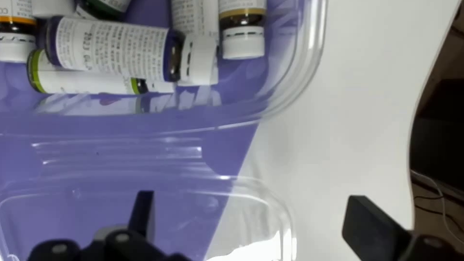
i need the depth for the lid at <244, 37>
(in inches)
7.0 in
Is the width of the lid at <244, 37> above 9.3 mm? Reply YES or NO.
YES
